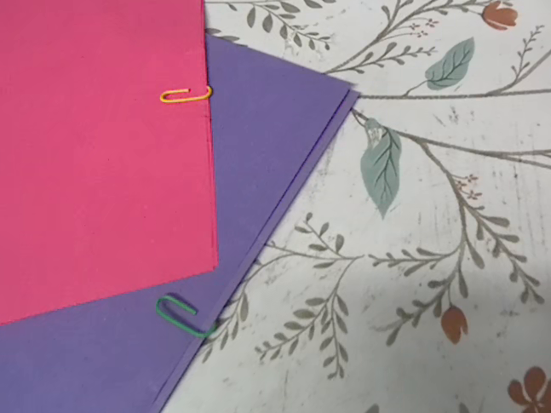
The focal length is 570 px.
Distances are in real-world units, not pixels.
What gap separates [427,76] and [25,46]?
0.179 metres

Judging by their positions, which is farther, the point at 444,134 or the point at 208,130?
the point at 208,130

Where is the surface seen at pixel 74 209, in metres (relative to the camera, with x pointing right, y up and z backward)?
(-0.069, 0.001, -0.228)

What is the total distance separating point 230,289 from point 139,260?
0.034 meters

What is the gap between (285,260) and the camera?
7.84 inches

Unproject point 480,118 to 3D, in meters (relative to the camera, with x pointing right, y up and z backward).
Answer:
(0.078, 0.031, -0.207)

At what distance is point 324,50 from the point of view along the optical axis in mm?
241

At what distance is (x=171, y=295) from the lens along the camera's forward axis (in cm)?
20.2

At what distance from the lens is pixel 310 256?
7.77 inches

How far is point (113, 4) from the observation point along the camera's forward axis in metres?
0.282

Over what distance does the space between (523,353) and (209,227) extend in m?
0.111

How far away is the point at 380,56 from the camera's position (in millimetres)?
233

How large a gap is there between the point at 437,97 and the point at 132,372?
136 millimetres

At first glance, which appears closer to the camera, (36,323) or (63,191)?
(36,323)

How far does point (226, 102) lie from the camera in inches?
9.35

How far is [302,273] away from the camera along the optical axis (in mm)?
195
